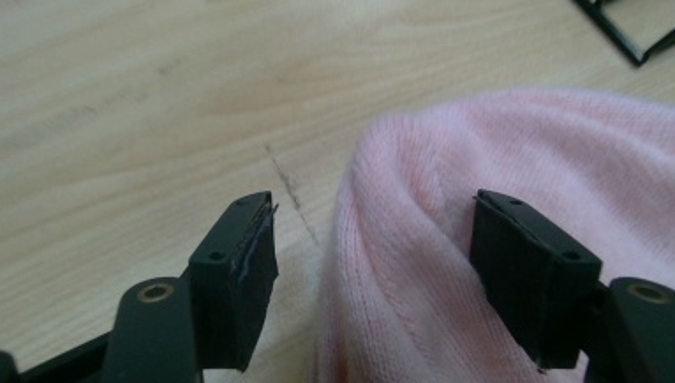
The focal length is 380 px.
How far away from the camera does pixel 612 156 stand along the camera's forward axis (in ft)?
0.444

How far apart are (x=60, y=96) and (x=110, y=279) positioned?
83 mm

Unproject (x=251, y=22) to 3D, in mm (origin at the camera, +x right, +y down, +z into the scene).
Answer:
(-39, -77, 173)

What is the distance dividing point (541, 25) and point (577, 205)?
0.306ft

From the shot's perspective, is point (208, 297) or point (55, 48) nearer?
point (208, 297)

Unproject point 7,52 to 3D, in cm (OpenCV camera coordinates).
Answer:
(-14.3, -6.1, 16.5)

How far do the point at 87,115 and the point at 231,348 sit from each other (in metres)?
0.133

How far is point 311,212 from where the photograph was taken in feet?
0.471

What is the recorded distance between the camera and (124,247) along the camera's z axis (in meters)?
0.137

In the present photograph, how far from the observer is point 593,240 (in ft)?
0.411

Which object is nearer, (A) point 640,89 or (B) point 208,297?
(B) point 208,297

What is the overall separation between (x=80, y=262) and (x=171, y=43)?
0.323 ft

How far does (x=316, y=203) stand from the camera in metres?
0.145

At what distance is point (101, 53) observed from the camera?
16.6cm

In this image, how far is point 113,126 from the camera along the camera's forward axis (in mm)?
154

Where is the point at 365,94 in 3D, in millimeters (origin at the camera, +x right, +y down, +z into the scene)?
(12, -41, 162)

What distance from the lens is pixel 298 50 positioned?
169 millimetres

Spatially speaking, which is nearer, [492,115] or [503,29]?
[492,115]

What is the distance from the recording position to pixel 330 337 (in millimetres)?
99

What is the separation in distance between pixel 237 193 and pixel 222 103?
0.041 metres

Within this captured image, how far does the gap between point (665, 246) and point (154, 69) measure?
0.203 meters

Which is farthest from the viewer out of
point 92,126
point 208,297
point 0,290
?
point 92,126

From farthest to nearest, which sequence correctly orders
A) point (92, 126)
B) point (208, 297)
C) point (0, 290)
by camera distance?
point (92, 126)
point (0, 290)
point (208, 297)
